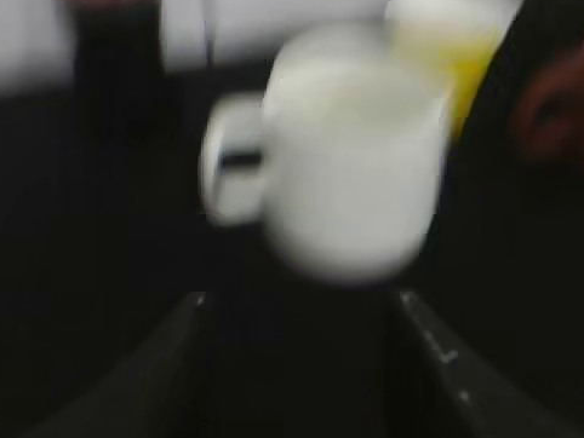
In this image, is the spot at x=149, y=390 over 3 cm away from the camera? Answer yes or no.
yes
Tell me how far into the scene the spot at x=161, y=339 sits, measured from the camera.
9.8 cm
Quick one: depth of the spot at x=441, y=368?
8.9 cm
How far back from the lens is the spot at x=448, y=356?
9.3 cm
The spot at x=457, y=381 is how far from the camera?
8.5 cm
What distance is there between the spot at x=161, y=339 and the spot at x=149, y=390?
1.6 cm
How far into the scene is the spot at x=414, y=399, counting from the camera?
9.7 cm
